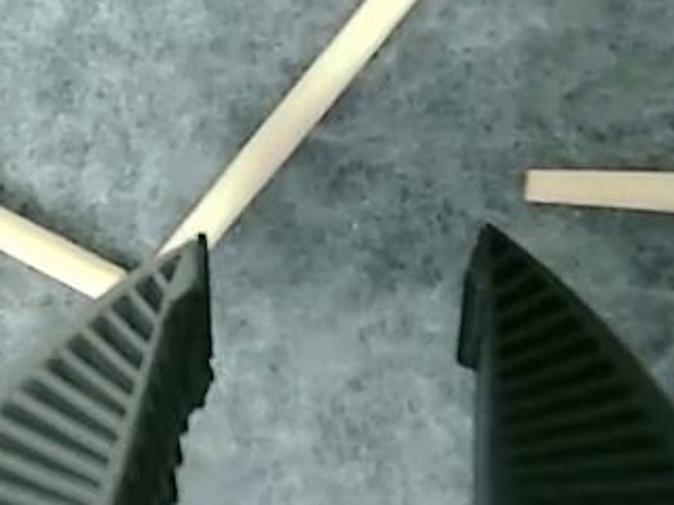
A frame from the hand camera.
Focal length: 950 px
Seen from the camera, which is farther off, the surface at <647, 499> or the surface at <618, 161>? The surface at <618, 161>
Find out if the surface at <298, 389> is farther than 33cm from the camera No
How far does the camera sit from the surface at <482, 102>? ~13.5cm
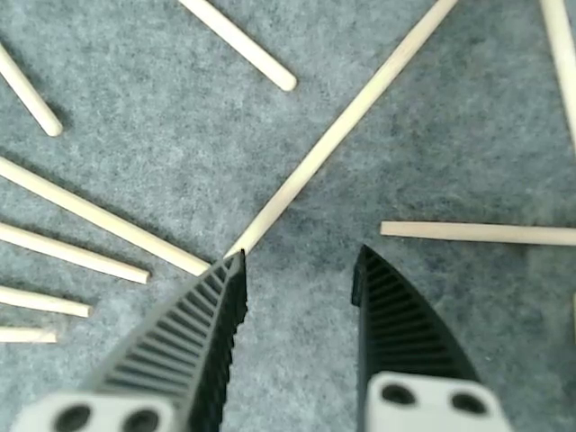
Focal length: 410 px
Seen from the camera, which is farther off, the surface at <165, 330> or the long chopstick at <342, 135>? The long chopstick at <342, 135>
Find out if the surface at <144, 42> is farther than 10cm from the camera Yes
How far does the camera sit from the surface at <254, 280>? ~14.3cm
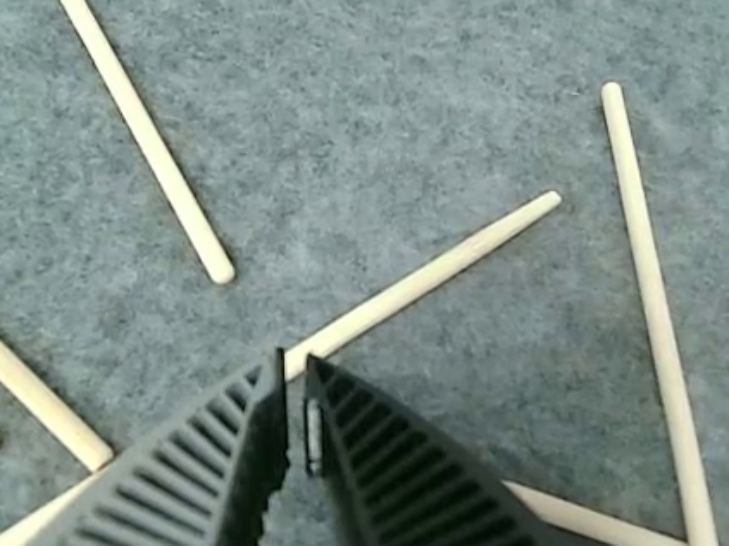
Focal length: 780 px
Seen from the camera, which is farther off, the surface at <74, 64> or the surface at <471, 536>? The surface at <74, 64>
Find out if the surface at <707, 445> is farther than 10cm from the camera Yes
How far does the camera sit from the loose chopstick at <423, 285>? ~17.4cm
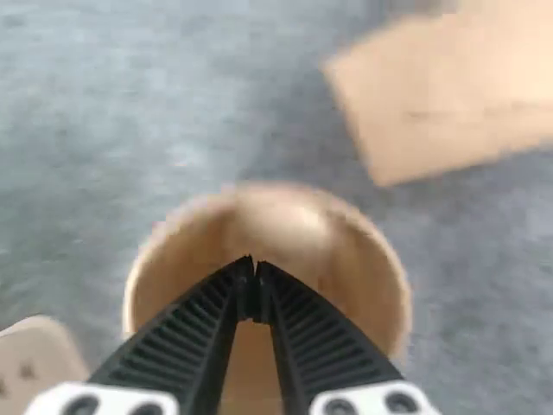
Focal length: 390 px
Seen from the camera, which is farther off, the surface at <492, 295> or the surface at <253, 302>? The surface at <492, 295>
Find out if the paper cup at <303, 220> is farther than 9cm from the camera Yes
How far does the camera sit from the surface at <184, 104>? ~19.6cm
